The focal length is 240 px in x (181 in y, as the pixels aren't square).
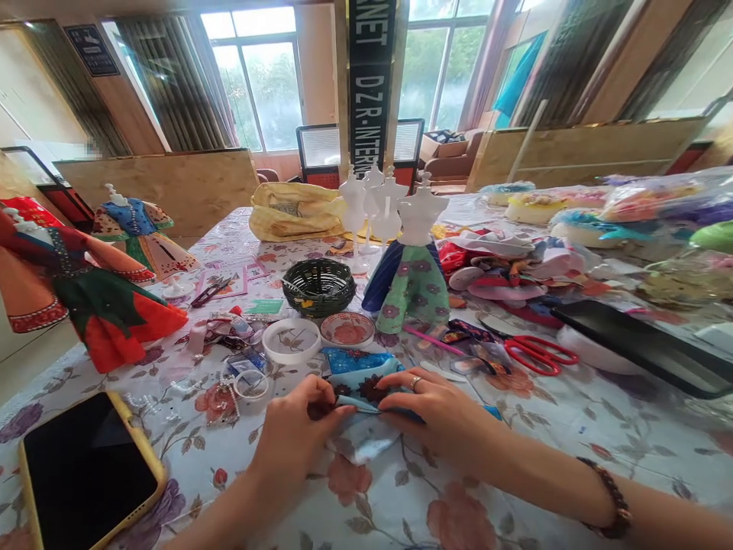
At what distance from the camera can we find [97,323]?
9.89 inches

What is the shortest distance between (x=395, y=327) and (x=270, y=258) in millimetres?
417

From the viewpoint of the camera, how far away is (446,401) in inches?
8.29

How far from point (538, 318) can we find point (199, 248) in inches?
31.95

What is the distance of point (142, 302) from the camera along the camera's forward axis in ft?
0.965

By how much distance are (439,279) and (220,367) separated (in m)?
0.333

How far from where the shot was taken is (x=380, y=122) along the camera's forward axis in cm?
198.7

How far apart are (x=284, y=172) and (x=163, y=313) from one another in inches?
163.84

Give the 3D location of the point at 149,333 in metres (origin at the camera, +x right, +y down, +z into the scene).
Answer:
(-0.328, 0.118, 0.319)

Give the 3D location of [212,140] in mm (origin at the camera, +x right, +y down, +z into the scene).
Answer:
(-1357, -1583, 1994)

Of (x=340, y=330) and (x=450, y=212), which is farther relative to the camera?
(x=450, y=212)

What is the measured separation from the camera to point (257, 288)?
1.568ft

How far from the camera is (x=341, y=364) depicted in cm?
30.7

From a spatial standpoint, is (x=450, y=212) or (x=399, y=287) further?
(x=450, y=212)

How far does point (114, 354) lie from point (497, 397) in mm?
480

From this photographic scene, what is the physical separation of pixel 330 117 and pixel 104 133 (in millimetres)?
2607

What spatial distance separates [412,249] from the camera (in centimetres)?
31.7

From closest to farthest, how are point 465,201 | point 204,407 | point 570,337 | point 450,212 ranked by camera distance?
point 204,407 < point 570,337 < point 450,212 < point 465,201

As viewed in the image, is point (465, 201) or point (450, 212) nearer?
point (450, 212)

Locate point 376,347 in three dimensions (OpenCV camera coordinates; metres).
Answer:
(0.012, 0.137, 0.349)

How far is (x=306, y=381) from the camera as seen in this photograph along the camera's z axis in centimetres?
23.7

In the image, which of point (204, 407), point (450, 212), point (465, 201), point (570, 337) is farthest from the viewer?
point (465, 201)

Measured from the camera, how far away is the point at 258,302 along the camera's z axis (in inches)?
15.62
